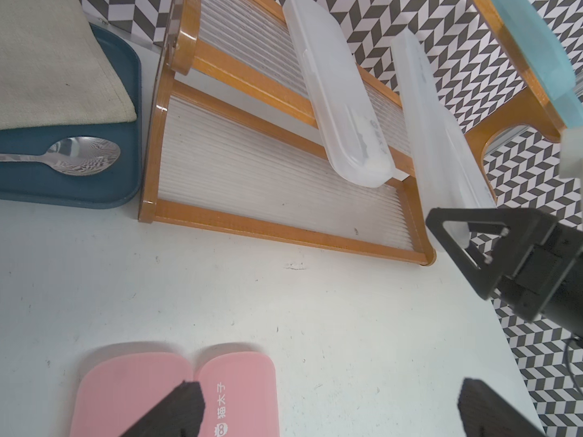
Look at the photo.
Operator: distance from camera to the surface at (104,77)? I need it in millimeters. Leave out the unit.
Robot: 310
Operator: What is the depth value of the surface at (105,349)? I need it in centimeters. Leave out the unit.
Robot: 22.9
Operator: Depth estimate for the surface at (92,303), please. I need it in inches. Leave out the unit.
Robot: 9.4
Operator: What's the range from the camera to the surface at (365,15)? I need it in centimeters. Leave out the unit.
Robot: 42.3
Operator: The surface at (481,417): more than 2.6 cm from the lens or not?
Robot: yes
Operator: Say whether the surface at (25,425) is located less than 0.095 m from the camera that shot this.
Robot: no
